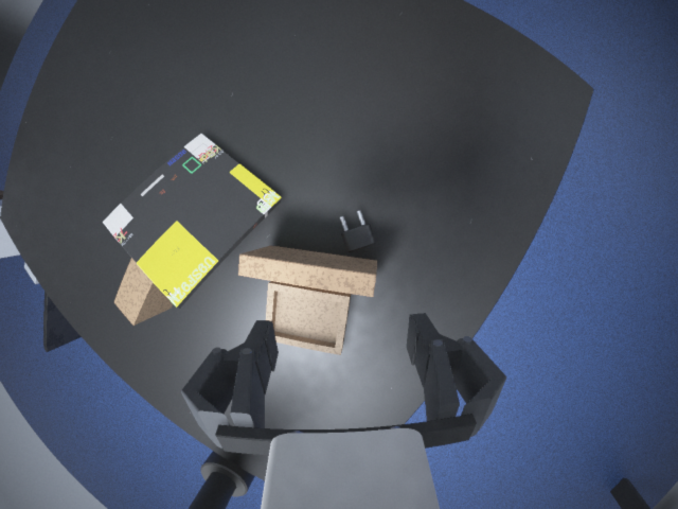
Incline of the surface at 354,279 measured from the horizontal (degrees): 0°
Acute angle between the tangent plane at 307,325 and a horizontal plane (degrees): 0°
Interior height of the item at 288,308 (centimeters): 1.2 centimetres
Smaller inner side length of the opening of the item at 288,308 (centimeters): 5.4 centimetres
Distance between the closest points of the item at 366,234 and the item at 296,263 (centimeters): 0.5 centimetres
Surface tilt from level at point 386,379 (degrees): 0°
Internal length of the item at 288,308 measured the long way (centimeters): 7.5 centimetres
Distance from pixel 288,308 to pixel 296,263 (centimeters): 10.1 centimetres
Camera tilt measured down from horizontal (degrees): 79°
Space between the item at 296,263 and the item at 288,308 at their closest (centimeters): 1.9 centimetres
